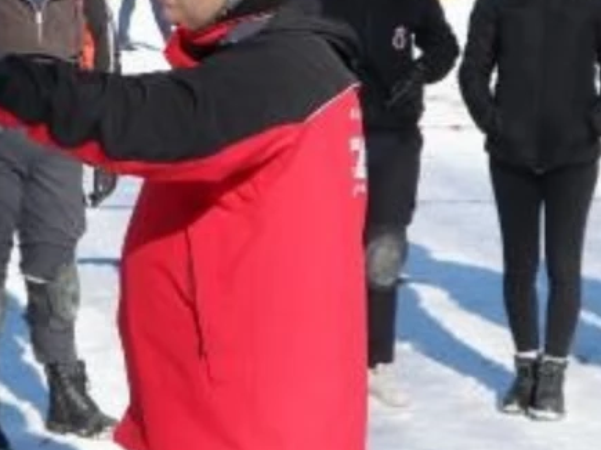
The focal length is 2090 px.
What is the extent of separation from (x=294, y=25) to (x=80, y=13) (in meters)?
3.55

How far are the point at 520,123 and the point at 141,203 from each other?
390 cm

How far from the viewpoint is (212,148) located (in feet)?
10.9

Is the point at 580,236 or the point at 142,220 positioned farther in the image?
the point at 580,236

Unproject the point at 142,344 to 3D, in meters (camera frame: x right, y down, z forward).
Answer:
(-0.28, 0.21, 3.75)

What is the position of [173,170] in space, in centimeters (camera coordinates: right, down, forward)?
(-20, -9, 331)

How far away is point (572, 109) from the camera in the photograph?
24.5 feet

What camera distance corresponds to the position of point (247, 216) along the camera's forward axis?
354 cm

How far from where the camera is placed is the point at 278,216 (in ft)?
11.6

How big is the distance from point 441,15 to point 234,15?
4386 millimetres

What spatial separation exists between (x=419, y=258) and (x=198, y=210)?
24.3 feet

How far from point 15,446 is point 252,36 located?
396 cm

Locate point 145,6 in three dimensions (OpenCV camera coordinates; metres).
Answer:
(-2.05, -2.91, 27.76)

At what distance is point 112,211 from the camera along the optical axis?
1213cm

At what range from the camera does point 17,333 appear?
895 centimetres

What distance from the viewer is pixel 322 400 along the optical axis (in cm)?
367

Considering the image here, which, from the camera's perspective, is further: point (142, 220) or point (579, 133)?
point (579, 133)

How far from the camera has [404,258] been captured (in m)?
7.93

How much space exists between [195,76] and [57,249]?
386 cm

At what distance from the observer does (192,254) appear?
3.61 m

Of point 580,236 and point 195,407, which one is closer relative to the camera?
point 195,407
